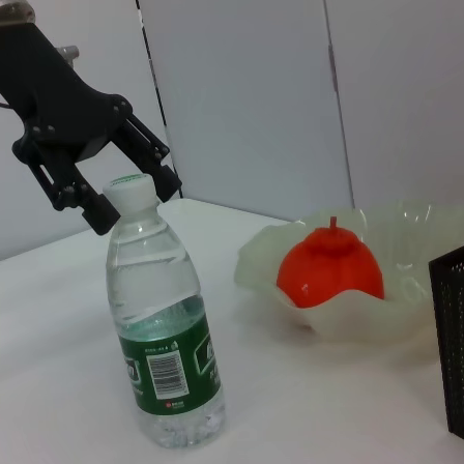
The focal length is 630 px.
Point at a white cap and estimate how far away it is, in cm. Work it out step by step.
Position in the image: (128, 186)
Edge pixels: (111, 202), (154, 186)
Size in pixels = √((154 - 111)² + (202 - 186)²) = 46 px
Physical size ≈ 2.8 cm
Depth = focal length · physical size / size in pixels = 630 · 2.8 / 46 = 38.3 cm
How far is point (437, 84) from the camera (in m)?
0.55
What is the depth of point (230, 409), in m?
0.45
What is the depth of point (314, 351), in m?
0.50
